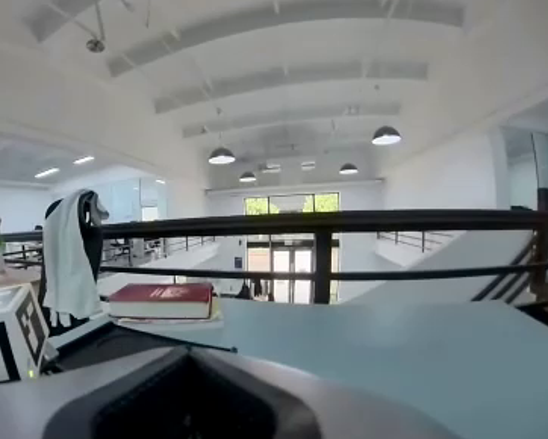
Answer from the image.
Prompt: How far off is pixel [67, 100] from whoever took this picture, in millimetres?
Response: ~2184 millimetres

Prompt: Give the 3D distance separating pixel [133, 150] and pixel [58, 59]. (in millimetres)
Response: ~2021 millimetres

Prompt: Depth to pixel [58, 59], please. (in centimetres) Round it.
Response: ~193 centimetres

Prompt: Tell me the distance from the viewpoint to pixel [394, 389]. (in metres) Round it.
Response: ~0.30 metres

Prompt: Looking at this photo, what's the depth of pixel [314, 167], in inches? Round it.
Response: ~254 inches

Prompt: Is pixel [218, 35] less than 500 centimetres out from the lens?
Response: yes

